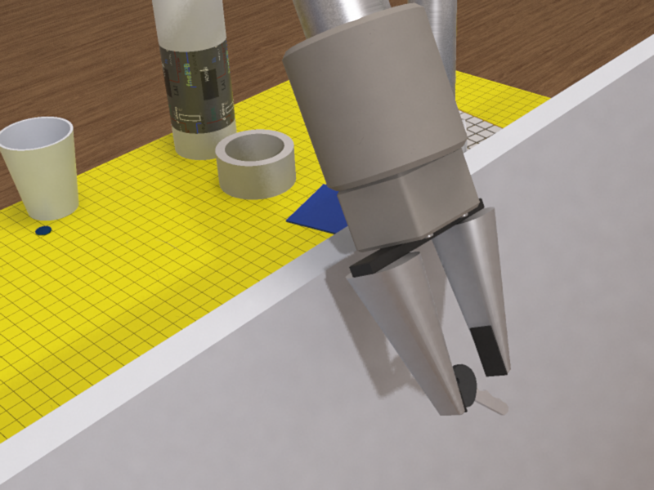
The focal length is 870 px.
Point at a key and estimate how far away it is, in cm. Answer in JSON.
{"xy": [472, 392], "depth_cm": 45.2}
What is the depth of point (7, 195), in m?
2.73
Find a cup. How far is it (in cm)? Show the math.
Location: (42, 166)
Opposite edges: (35, 118), (43, 220)
Span in pixels = sqrt((43 - 35)**2 + (220 - 118)**2) = 102 px
Physical span ~ 12.7 cm
Distance = focal length * physical span / span in pixels = 870 * 12.7 / 102 = 108.3 cm
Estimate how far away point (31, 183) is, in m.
1.03
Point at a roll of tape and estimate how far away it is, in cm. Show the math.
Location: (256, 173)
Opposite edges: (218, 167), (294, 161)
Span in pixels = sqrt((294 - 218)**2 + (167 - 161)**2) = 76 px
Physical span ~ 9.6 cm
Distance = focal length * physical span / span in pixels = 870 * 9.6 / 76 = 109.9 cm
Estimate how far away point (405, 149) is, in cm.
40.3
